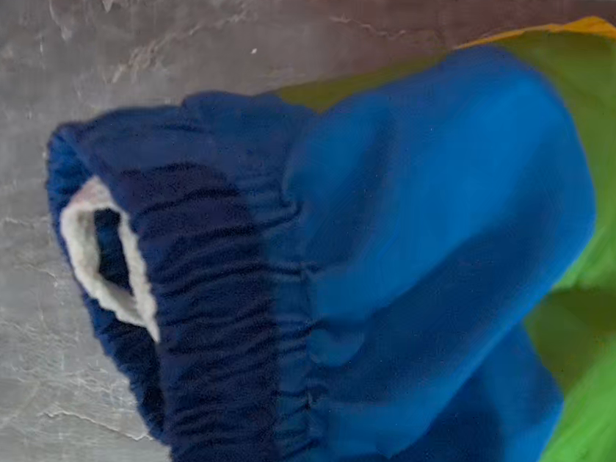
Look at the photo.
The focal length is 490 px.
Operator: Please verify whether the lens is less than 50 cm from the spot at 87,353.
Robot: Yes.
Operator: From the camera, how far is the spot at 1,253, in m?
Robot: Estimated at 0.256 m.
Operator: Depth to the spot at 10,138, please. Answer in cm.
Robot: I'd say 25.6 cm.
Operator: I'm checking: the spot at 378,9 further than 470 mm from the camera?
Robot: No.
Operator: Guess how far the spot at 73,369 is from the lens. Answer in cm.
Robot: Close to 25.2 cm.
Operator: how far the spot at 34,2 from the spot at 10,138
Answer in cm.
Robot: Looks like 6.4 cm.
